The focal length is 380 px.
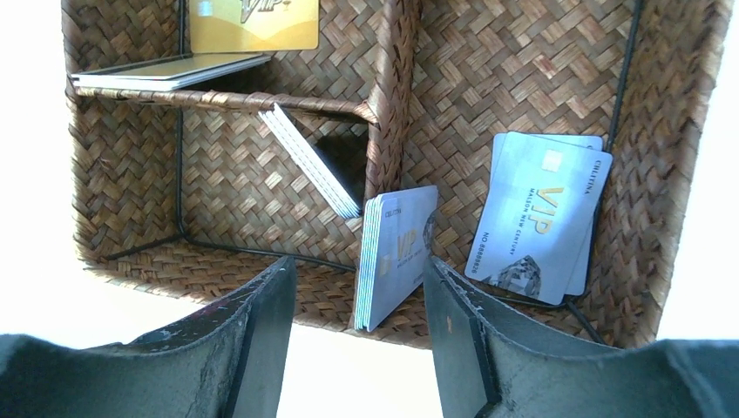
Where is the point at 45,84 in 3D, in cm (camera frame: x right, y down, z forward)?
(-23.7, -9.3, 27.2)

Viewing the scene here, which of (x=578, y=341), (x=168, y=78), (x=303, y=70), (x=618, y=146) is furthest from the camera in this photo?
(x=303, y=70)

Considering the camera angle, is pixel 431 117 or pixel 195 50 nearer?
pixel 431 117

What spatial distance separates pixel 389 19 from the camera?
0.142 metres

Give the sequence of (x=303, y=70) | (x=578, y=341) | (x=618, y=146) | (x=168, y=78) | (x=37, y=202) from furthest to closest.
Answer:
(x=37, y=202)
(x=303, y=70)
(x=618, y=146)
(x=168, y=78)
(x=578, y=341)

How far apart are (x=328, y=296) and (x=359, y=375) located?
0.284 ft

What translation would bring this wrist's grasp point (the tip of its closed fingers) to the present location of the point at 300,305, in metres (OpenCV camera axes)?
(-0.029, 0.024, 0.030)

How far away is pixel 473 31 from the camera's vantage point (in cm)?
20.2

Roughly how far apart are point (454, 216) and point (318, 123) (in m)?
0.098

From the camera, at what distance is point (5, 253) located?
0.305 meters

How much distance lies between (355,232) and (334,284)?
0.036 m

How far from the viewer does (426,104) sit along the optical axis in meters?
0.213

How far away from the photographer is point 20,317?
0.312 meters

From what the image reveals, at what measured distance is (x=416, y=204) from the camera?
184 mm

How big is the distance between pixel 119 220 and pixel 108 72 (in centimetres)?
7.6

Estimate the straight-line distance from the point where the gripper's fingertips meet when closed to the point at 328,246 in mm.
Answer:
90

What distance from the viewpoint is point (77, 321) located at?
29.8 cm

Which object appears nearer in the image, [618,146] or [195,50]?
[618,146]

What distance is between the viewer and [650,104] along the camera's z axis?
6.16 inches

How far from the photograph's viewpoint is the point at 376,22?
0.697 feet

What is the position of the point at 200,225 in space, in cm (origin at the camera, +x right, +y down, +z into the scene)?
(-11.5, 1.0, 25.5)

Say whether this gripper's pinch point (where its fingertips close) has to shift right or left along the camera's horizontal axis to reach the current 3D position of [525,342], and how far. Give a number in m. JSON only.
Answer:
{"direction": "right", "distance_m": 0.033}

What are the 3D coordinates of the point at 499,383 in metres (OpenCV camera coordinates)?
(0.023, 0.030, 0.065)

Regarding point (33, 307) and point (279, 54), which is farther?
point (33, 307)

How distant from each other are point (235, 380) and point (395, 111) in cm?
12.2

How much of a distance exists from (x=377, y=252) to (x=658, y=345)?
0.116m

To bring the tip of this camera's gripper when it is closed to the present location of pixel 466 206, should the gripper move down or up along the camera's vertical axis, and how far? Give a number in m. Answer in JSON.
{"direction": "up", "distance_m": 0.023}
